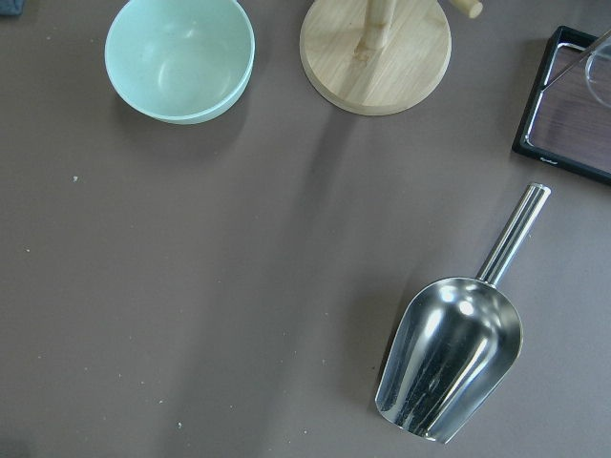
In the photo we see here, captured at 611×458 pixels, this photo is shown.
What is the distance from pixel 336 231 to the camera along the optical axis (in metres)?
0.42

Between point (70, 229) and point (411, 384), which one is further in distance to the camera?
point (70, 229)

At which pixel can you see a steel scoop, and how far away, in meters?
[454, 366], 0.372 meters

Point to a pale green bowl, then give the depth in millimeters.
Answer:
(180,58), 436 millimeters

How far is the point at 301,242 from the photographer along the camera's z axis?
1.374 ft

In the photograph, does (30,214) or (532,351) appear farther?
(30,214)

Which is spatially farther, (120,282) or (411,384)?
(120,282)

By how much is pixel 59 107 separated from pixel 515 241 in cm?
45.0

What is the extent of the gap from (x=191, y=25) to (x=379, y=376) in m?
0.38

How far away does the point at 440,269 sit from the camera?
41.0cm

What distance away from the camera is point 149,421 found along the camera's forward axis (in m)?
0.40

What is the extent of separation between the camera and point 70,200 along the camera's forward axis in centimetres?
43.2

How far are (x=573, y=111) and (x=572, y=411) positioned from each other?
0.28m

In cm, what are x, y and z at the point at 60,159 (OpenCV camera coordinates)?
(-24.5, -6.8, 43.9)

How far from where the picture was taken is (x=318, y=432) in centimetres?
39.3

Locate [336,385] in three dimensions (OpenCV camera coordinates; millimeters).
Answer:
(27, 143, 398)

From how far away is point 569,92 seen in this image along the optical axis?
42.3cm

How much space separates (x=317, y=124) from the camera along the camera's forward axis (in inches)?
17.15

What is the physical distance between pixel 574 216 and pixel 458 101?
0.504 ft
